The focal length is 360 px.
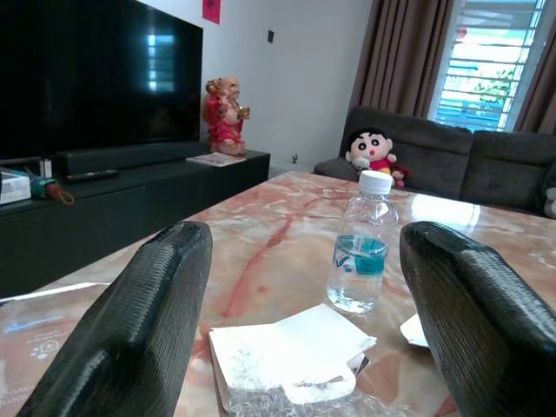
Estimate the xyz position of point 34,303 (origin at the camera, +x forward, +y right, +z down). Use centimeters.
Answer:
(28.2, -20.0, 7.7)

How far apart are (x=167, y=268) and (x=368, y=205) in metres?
0.269

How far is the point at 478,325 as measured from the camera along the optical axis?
6.3 centimetres

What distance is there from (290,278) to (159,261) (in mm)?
330

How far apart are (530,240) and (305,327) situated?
0.552m

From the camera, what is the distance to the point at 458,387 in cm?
7.2

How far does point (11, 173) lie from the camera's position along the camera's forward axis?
0.940 m

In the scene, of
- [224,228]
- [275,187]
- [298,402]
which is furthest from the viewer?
[275,187]

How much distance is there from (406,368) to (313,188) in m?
0.562

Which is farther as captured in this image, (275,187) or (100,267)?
(275,187)

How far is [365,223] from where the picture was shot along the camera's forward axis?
0.319 metres

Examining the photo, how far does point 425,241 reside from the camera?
86 millimetres

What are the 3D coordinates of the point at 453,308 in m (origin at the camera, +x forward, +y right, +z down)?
(0.071, 0.035, 0.020)

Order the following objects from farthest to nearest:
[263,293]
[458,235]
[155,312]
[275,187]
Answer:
[275,187] → [263,293] → [458,235] → [155,312]

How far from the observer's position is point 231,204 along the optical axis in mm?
623

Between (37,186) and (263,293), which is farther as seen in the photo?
(37,186)

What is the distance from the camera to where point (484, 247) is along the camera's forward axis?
75mm

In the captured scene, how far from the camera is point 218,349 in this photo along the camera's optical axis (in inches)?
10.10

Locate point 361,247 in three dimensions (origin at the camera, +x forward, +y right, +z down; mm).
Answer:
(320, 72, 36)

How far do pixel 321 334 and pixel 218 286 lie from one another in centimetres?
13.1

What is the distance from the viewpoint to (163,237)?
0.083 meters

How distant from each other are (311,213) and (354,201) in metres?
0.302

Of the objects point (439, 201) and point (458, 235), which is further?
point (439, 201)
